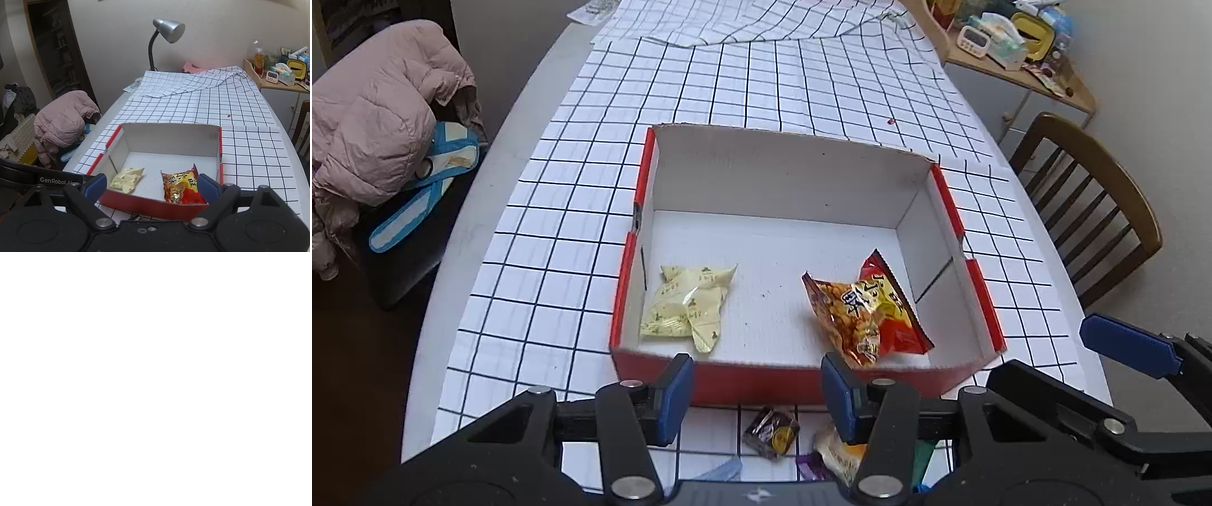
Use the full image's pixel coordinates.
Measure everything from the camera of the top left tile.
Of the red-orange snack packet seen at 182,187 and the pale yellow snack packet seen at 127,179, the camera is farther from the pale yellow snack packet.
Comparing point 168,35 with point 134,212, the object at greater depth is point 168,35.
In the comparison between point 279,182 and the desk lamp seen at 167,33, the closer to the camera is point 279,182.
